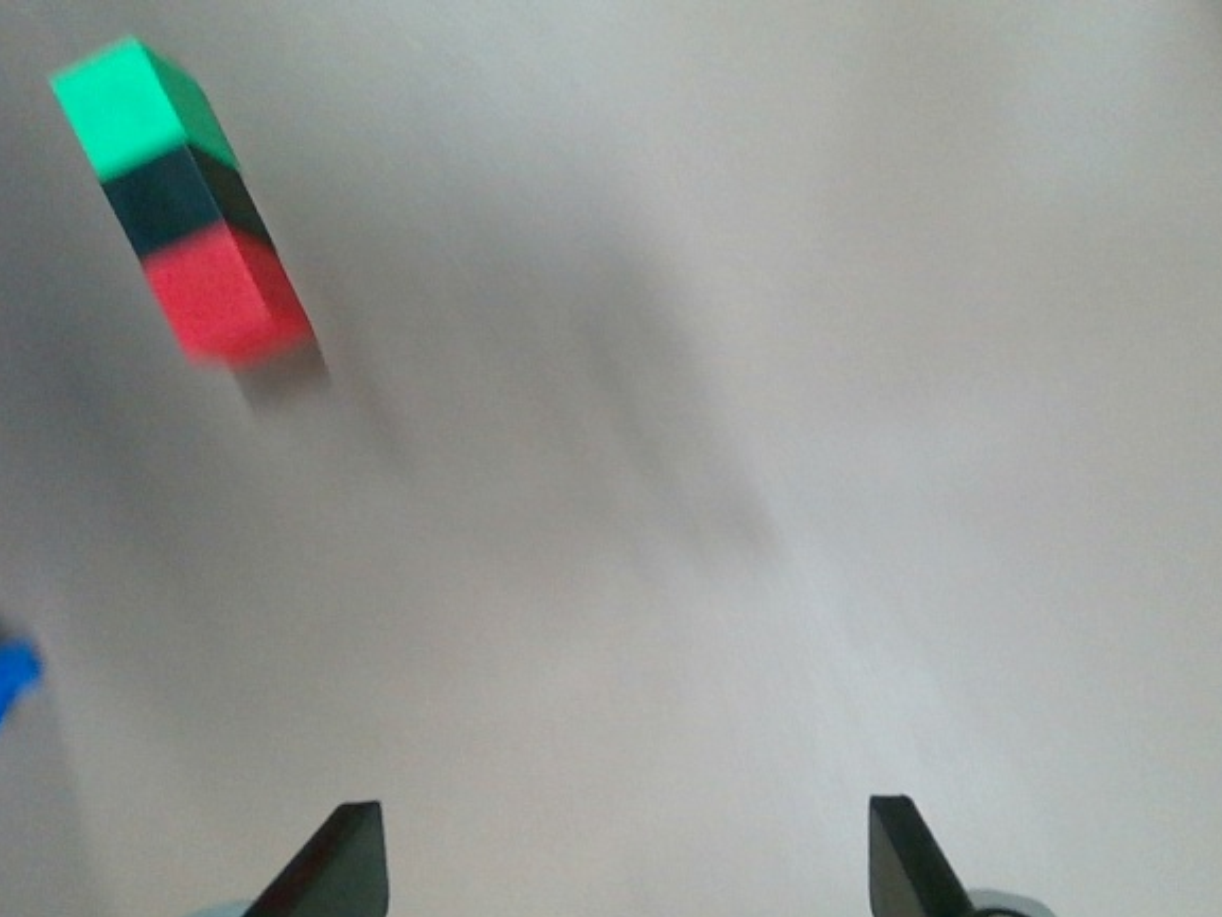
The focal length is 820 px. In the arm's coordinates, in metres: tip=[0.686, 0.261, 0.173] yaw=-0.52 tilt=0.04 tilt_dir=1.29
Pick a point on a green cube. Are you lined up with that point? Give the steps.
Green cube: at (132, 105)
Where the gripper would land: (655, 624)
Error right in the image ≈ -0.178 m
Error up in the image ≈ 0.193 m
Image right, in the arm's axes = (cos(yaw), sin(yaw)) = (cos(-0.52), sin(-0.52)) = (0.868, -0.497)
Image up, in the arm's axes = (-sin(yaw), cos(yaw)) = (0.497, 0.868)
Move = error right × image right + error up × image up = -0.178 × (0.868, -0.497) + 0.193 × (0.497, 0.868) = (-0.059, 0.256) m
Target = tip + move = (0.686, 0.261) + (-0.059, 0.256) = (0.627, 0.517) m
Length of the move = √((-0.059)² + 0.256²) = 0.263 m
Lined up (within 0.02 m)? 0.263 ≥ 0.02, so no
